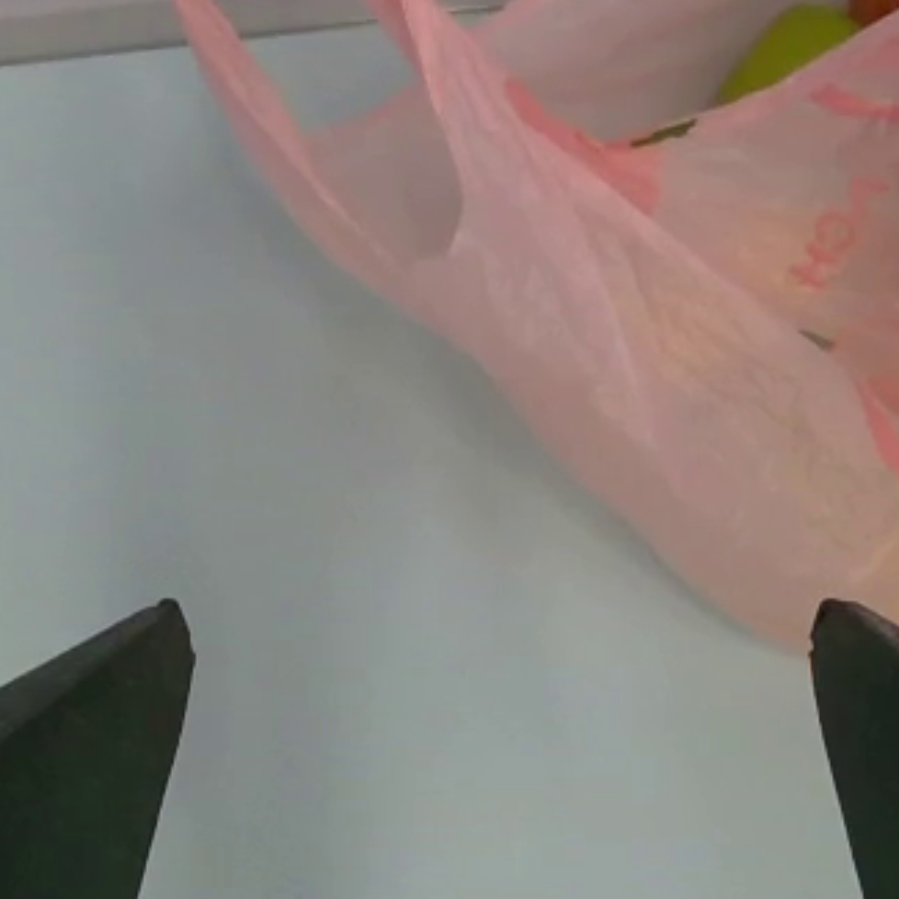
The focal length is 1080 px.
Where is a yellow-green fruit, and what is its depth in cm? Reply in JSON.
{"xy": [809, 28], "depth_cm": 44.5}
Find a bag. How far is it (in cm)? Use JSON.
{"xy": [864, 337], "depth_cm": 39.2}
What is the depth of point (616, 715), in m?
0.423
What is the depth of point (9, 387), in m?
0.455
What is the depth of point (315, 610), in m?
0.430
